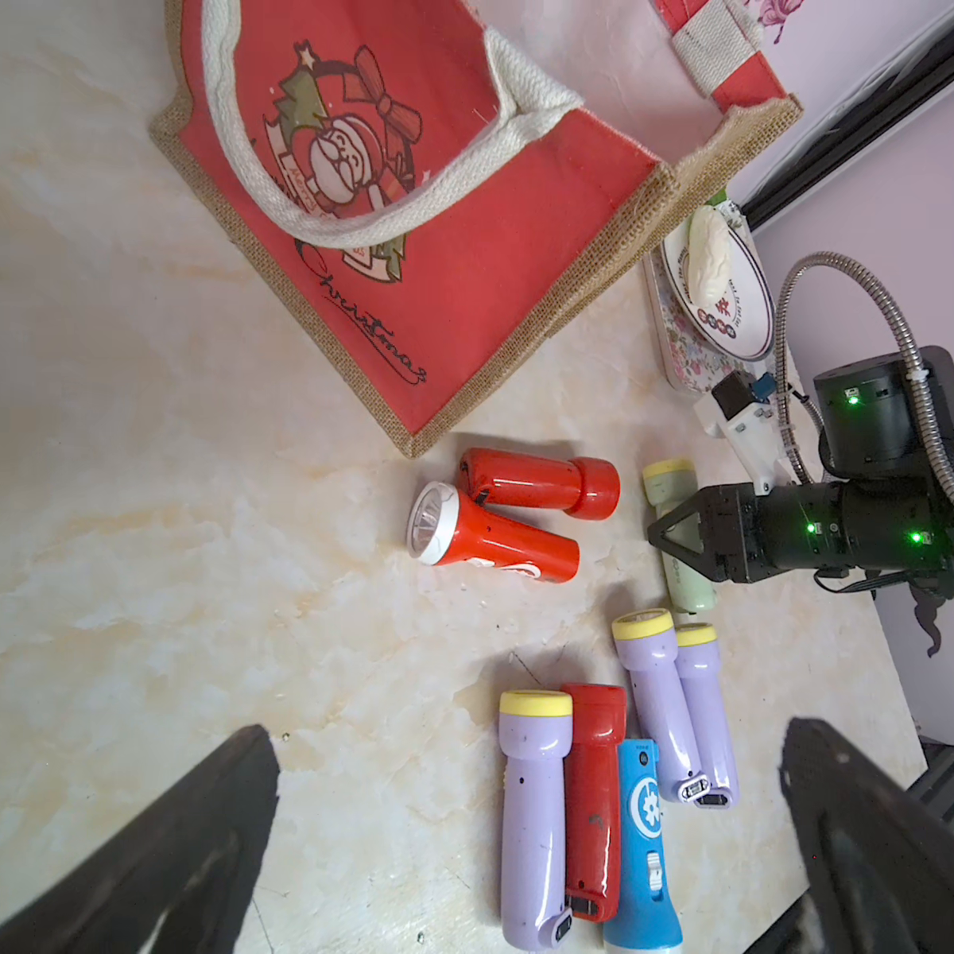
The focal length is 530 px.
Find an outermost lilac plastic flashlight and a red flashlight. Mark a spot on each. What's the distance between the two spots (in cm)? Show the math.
Outermost lilac plastic flashlight: pixel (532, 710), depth ≈ 31.8 cm
Red flashlight: pixel (506, 478), depth ≈ 36.4 cm
Difference across the image ≈ 12.9 cm
Depth difference = 36.4 - 31.8 = 4.6 cm
Straight-line distance = √(difference across the image² + depth difference²) = √(12.9² + 4.6²) = 13.7 cm
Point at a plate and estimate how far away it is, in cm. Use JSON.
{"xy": [734, 326], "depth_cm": 65.5}
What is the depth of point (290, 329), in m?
0.342
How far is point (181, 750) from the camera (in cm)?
25.2
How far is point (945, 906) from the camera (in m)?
0.063
